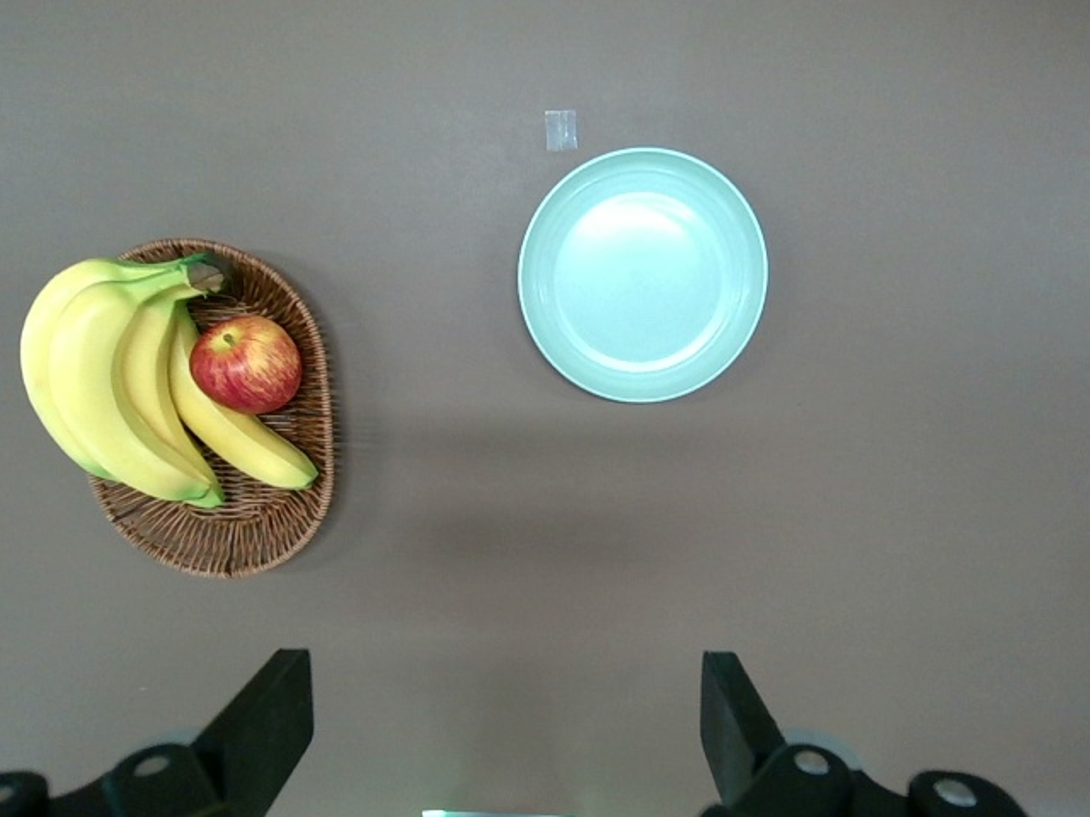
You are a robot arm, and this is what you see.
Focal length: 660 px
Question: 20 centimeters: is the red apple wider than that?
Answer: nope

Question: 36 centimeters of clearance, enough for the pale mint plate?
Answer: yep

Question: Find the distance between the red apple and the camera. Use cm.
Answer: 48.6

